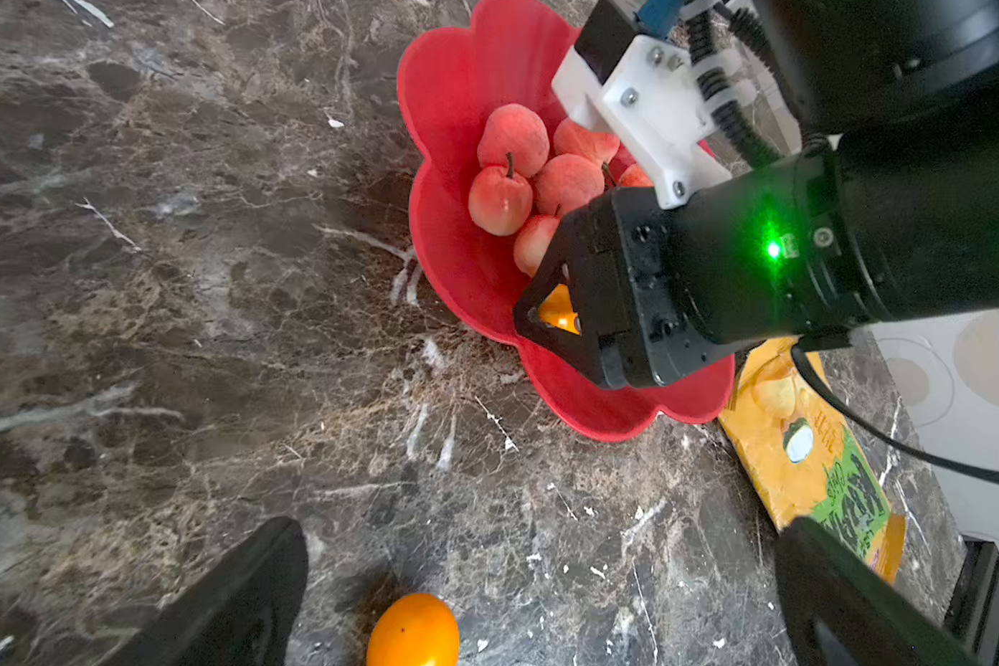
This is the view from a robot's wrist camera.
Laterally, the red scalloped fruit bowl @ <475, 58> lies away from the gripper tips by 0.035 metres left.
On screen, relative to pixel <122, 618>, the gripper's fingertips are higher.
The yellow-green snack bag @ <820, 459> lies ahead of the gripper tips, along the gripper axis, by 0.204 metres.
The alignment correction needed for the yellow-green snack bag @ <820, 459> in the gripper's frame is 0.214 metres right and 0.198 metres down.
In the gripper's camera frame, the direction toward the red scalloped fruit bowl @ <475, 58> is up.
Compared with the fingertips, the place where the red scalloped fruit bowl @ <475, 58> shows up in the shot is higher.
